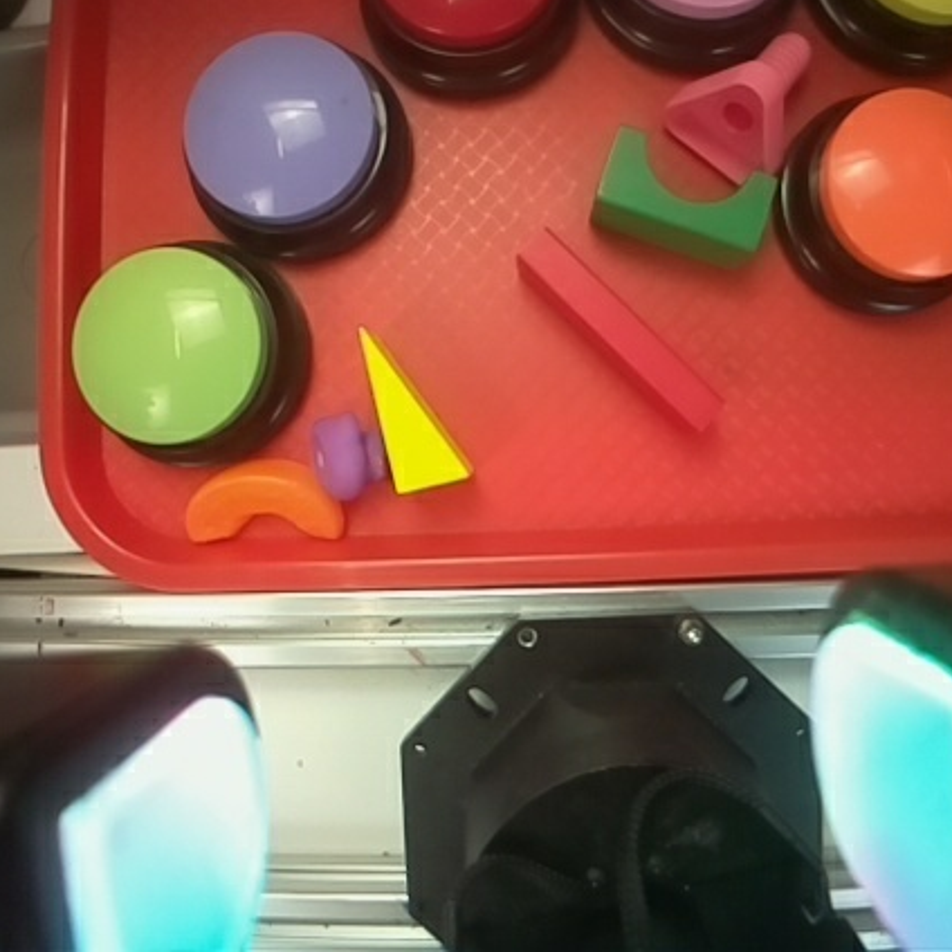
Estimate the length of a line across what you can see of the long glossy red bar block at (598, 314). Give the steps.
Actual size ~ 9.0 cm
Opposite edges: (528, 247), (712, 424)
Size in pixels = sqrt((712 - 528)**2 + (424 - 247)**2) = 255 px
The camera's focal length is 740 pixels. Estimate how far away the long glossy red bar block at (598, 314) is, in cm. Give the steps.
Depth = focal length * actual size / size in pixels = 740 * 9.0 / 255 = 26.1 cm
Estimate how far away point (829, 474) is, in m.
0.286
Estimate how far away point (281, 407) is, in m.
0.277
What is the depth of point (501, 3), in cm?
26.1
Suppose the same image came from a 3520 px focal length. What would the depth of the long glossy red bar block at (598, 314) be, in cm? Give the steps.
Depth = focal length * actual size / size in pixels = 3520 * 9.0 / 255 = 124.2 cm
